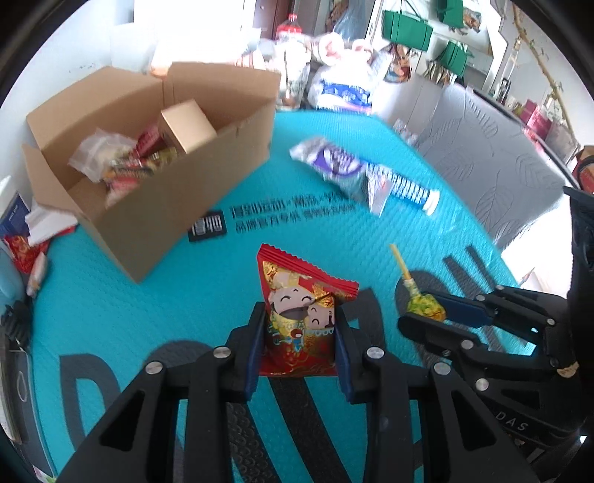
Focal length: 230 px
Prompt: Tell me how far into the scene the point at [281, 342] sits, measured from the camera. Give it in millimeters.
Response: 92 mm

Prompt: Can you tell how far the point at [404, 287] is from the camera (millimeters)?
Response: 203 mm

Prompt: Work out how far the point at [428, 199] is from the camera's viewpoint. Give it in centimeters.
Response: 25.7 cm

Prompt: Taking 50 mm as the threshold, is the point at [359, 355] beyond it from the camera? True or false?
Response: true

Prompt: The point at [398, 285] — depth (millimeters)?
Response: 203 mm

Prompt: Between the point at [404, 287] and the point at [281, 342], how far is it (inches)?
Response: 6.2 in

